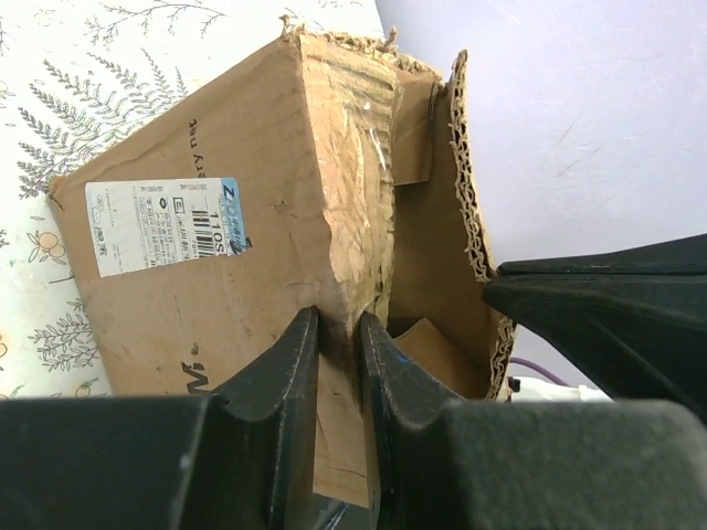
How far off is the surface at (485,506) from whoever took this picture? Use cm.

About 3 centimeters.

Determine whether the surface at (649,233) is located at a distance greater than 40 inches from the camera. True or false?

False.

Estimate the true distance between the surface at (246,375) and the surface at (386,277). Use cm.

About 7 centimeters.

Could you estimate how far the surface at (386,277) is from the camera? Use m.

About 0.15 meters.

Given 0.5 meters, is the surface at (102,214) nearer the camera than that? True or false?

True.

